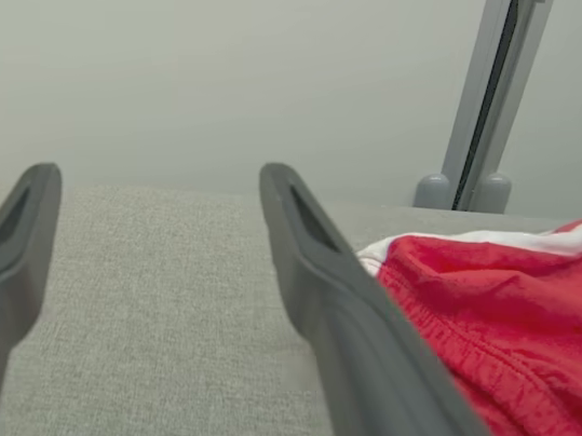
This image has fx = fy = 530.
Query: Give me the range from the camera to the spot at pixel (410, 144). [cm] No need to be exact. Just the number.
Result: 76
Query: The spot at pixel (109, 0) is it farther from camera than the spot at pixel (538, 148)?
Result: No.
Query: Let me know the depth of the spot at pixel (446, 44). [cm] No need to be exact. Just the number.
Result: 69
